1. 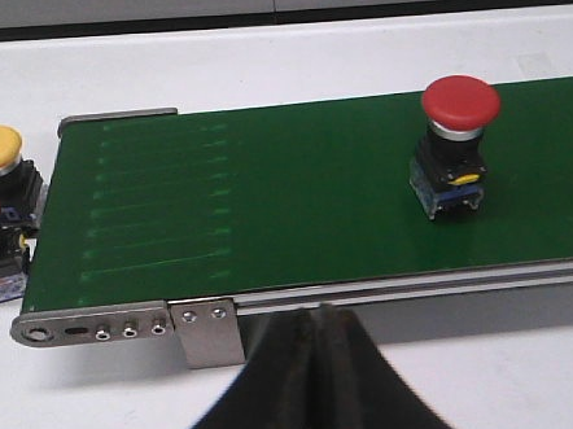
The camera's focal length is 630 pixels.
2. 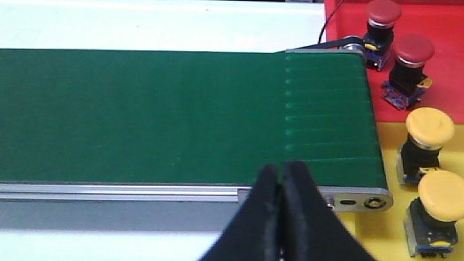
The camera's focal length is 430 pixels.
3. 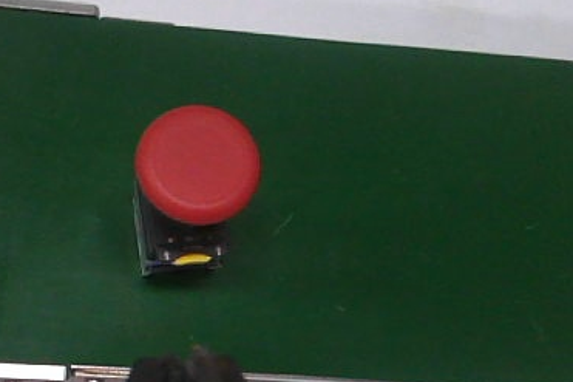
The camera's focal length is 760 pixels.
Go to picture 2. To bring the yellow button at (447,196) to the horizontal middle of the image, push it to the left.
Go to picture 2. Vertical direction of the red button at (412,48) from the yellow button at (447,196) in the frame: up
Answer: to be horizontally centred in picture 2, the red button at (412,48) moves left.
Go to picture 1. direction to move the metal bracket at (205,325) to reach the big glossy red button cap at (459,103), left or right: right
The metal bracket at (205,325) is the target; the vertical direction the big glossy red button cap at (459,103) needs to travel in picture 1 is down.
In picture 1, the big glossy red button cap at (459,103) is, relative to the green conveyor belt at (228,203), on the right.
